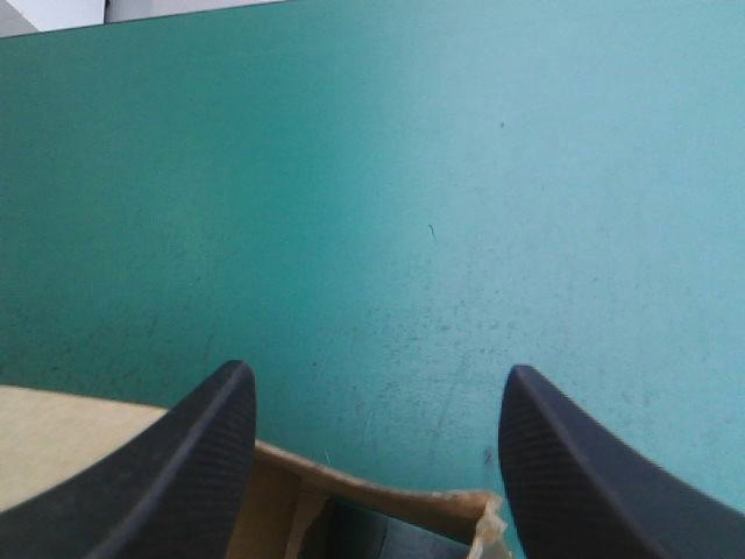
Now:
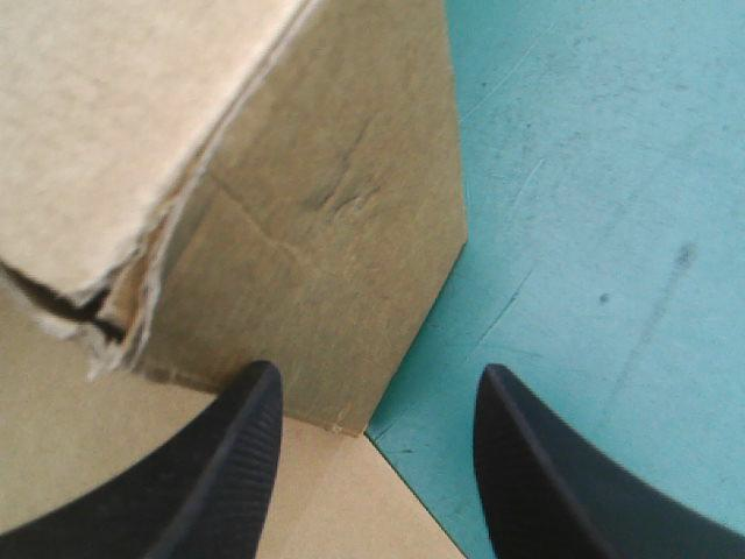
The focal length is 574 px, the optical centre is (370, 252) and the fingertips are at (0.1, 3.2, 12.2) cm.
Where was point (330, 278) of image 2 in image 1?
out of view
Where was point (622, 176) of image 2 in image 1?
[428, 408]
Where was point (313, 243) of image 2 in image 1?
out of view
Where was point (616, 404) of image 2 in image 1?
out of view
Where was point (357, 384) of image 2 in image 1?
out of view
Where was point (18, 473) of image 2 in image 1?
out of view
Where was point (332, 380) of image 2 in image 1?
out of view
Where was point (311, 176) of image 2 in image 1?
out of view
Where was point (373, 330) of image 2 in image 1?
out of view
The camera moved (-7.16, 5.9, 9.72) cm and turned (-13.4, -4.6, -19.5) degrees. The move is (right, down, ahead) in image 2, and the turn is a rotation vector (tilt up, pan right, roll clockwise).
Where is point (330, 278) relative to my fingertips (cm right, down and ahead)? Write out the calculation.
Same point in image 1: out of view, so can't triangulate
Depth ≈ 13.2 cm
Right of the camera = (x - centre x) × depth / focal length = (330 - 370) × 13.2 / 574 = -0.9 cm
Down from the camera = (y - centre y) × depth / focal length = (278 - 252) × 13.2 / 574 = 0.6 cm
From the fingertips = (right, down, depth) - fingertips = (-0.9, 0.6, 13.2) - (0.1, 3.2, 12.2) = (-1.0, -2.6, 1.0) cm
If I closed now, would that point be between the fingertips? no
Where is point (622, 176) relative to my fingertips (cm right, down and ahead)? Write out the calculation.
Same point in image 1: (428, 408)
Lens distortion: small
With the camera's turn undone = (428, 408) rotated by (13.4, 4.6, 19.5) degrees = (439, 291)
Disparity in x = 439 - 622 = -183 px
Pixels from centre = 439 - 370 = 69 px
Depth = (focal length × move right - pixels from centre × move ahead) / disparity = (574 × (-7.16) - 69 × 9.72) / (-183) = (-4109.84 - 670.68) / (-183) = -4780.52 / (-183) = 26.1 cm
Right of the camera ≈ 11.3 cm
Down from the camera ≈ -3.4 cm
From the fingertips = (right, down, depth) - fingertips = (11.3, -3.4, 26.1) - (0.1, 3.2, 12.2) = (11.2, -6.6, 13.9) cm
If I closed now, would that point be between the fingertips? no
